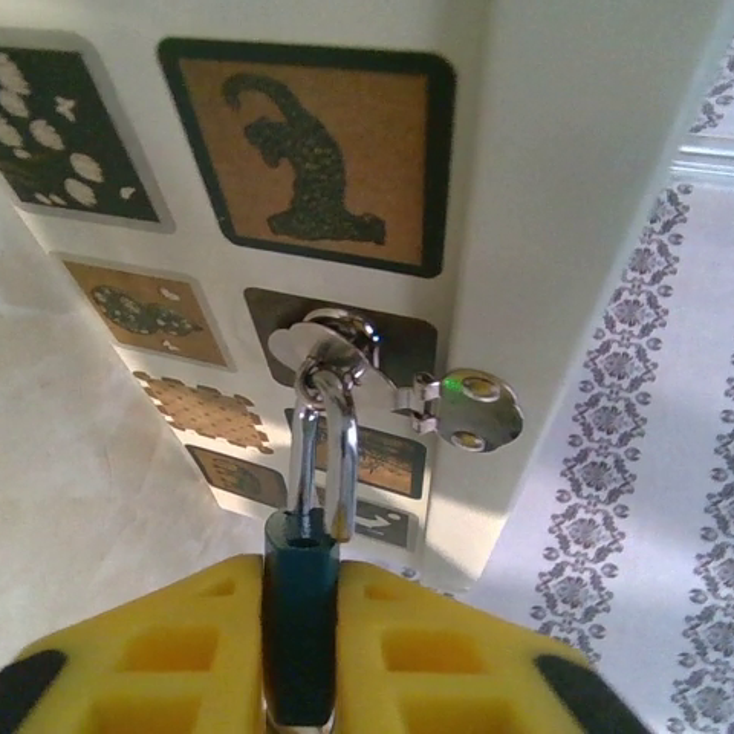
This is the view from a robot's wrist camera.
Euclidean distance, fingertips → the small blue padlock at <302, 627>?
0.5 in

